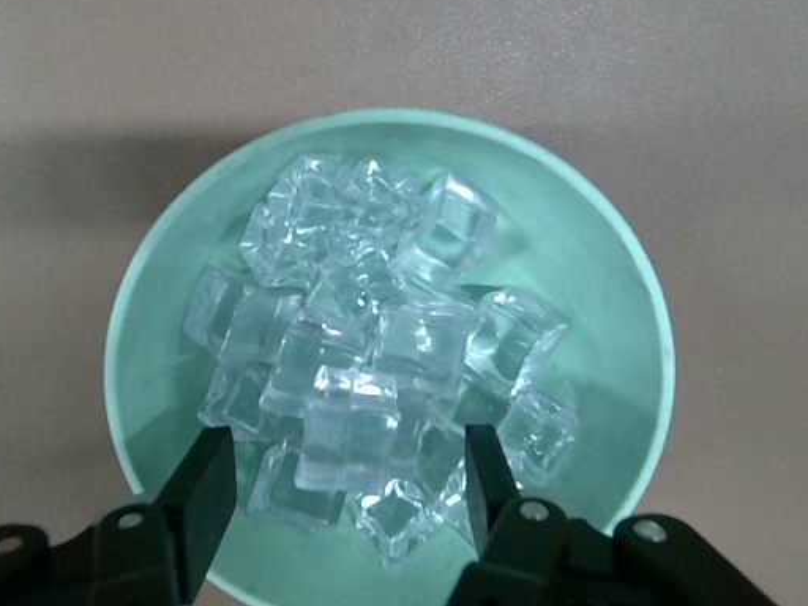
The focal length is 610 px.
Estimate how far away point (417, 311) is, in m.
0.174
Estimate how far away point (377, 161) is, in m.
0.159
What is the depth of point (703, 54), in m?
0.182
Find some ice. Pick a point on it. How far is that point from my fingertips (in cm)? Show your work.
Where the fingertips would meet: pixel (348, 453), depth ≈ 16.4 cm
Ice: pixel (313, 512), depth ≈ 17.4 cm
Forward = object depth - fingertip depth = 17.4 - 16.4 = 1.0 cm
Right of the fingertips ≈ -1.1 cm
Down from the fingertips ≈ 2.1 cm
Total distance = √(forward² + right² + down²) = √(1.0² + (-1.1)² + 2.1²) = 2.6 cm
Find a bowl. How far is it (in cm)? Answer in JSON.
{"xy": [568, 248], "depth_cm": 16.1}
